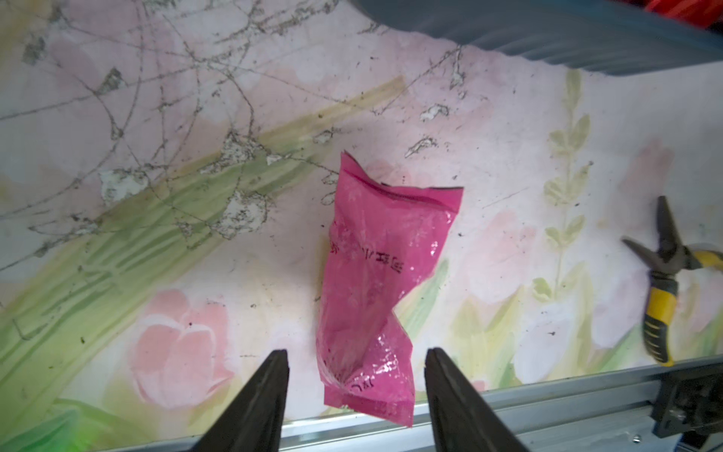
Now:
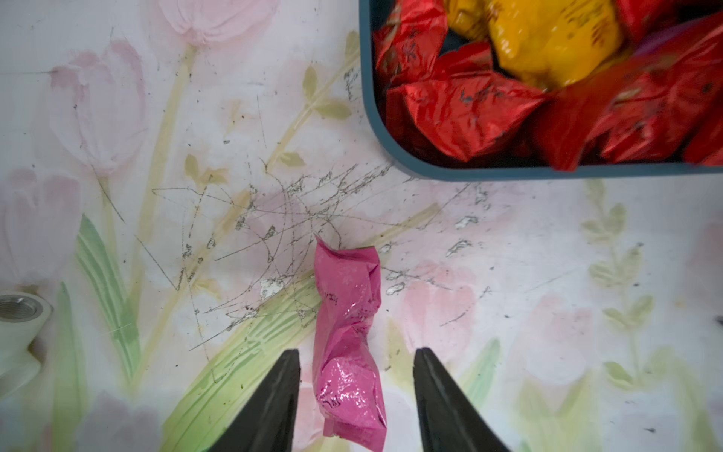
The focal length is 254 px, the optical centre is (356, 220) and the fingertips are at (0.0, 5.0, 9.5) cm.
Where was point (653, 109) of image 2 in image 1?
out of view
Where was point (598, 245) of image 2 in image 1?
[558, 160]
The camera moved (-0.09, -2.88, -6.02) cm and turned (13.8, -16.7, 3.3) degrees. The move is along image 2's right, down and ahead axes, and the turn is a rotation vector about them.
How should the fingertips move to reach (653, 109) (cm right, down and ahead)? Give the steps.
Match in image 1: out of view, so can't triangulate
Estimated depth ≈ 12.8 cm
Right of the camera ≈ 15.1 cm
Down from the camera ≈ -5.2 cm
From the fingertips = (right, down, depth) - fingertips = (15.1, -5.2, 12.8) - (0.0, 5.0, 9.5) = (15.1, -10.2, 3.3) cm
Between the fingers? no
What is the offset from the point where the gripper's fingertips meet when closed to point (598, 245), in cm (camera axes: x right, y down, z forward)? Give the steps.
Match in image 1: (558, 160)
Lens distortion: small
With the camera's turn undone = (558, 160) rotated by (-13.8, 16.7, -3.3) degrees = (703, 195)
Parallax in x = 703 - 598 = 105 px
Pixels from centre = 703 - 356 = 347 px
Depth = (focal length × move right - pixels from centre × move ahead) / parallax = (254 × (-0.09) - 347 × (-6.02)) / 105 = (-22.86 - (-2088.94)) / 105 = 2066.08 / 105 = 19.7 cm
Right of the camera = (x - centre x) × depth / focal length = (598 - 356) × 19.7 / 254 = 18.8 cm
Down from the camera = (y - centre y) × depth / focal length = (245 - 220) × 19.7 / 254 = 1.9 cm
From the fingertips = (right, down, depth) - fingertips = (18.8, 1.9, 19.7) - (0.0, 5.0, 9.5) = (18.8, -3.1, 10.2) cm
Between the fingers? no
